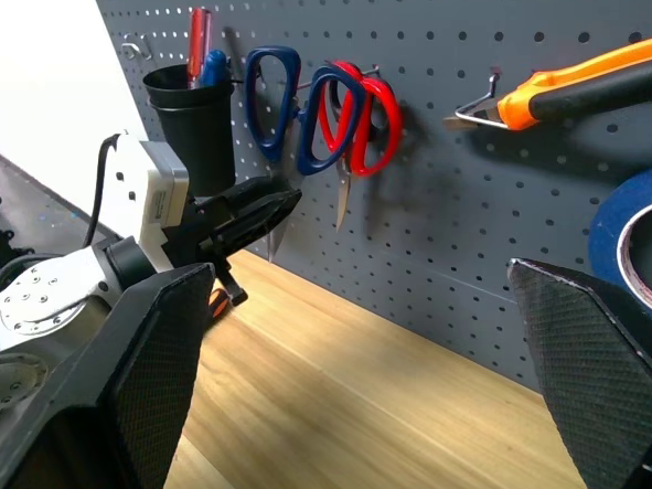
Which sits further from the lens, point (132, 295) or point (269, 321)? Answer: point (269, 321)
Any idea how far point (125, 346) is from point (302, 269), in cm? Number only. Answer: 55.0
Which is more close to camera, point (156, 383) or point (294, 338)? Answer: point (156, 383)
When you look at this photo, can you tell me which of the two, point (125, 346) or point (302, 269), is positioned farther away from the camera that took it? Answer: point (302, 269)
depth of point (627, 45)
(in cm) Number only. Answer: 23.4
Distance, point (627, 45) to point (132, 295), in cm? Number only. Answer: 27.8
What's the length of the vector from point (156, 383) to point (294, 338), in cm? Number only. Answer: 43.6
